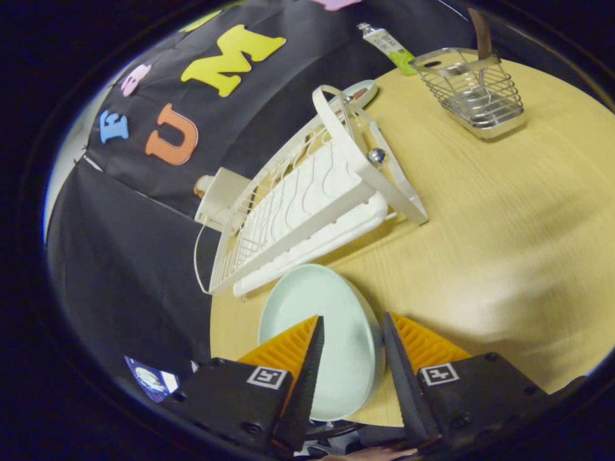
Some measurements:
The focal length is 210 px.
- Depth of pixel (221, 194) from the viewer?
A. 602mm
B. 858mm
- A. 602mm
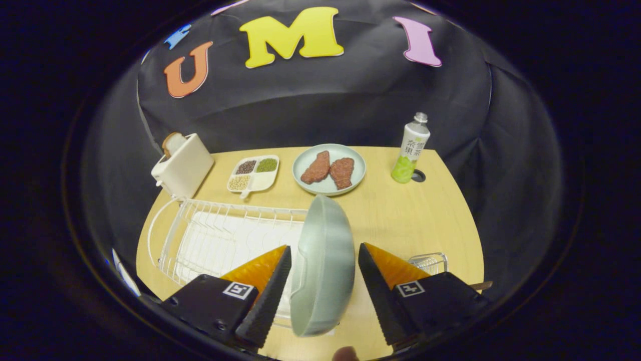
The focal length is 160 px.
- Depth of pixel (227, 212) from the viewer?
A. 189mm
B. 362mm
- B. 362mm
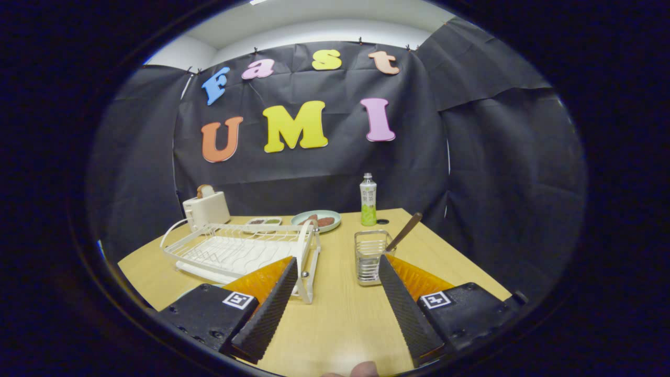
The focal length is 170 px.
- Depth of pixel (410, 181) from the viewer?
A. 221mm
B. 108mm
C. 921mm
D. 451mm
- C. 921mm
